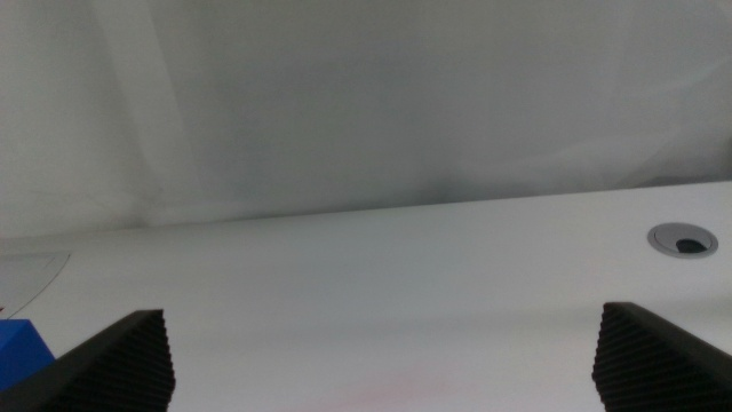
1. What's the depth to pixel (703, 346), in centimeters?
9.4
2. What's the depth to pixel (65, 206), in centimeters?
64.9
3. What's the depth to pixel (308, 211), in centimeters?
62.0
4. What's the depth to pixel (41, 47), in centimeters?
54.5
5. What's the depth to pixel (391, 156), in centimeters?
58.0
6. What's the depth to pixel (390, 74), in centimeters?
53.3
